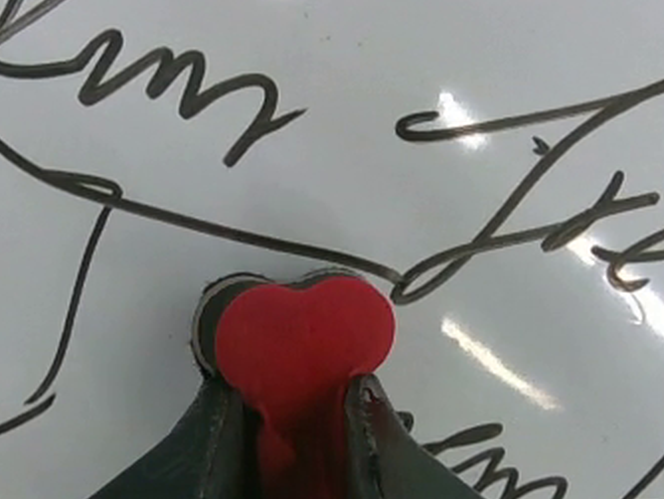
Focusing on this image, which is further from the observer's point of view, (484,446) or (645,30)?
(484,446)

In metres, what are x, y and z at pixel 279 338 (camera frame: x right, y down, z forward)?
(-0.009, 0.015, 0.129)

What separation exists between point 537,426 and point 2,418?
0.387ft

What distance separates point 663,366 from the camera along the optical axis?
178mm

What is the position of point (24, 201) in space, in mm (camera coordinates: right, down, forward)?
(-62, -10, 153)

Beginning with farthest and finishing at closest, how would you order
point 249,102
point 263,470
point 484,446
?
1. point 484,446
2. point 249,102
3. point 263,470

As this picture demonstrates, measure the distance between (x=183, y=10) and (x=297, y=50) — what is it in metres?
0.023

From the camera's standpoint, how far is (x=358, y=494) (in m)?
0.091

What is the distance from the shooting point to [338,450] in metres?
0.129

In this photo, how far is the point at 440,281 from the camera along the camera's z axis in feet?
0.536

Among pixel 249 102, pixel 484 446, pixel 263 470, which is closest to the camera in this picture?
pixel 263 470

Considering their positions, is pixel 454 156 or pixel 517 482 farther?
pixel 517 482

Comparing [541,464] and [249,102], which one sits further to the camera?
[541,464]

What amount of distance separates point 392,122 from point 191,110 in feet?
0.129

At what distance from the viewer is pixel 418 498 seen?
0.290 ft

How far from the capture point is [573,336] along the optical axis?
0.566 ft

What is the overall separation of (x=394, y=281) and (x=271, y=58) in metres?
0.051

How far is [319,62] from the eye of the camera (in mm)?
151

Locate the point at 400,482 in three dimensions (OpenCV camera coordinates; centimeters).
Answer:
(0.8, 2.8, 9.3)

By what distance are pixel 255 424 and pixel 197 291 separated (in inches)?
1.58

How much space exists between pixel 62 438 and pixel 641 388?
130mm

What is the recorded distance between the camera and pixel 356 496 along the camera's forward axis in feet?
0.305

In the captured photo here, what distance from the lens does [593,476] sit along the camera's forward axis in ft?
0.606
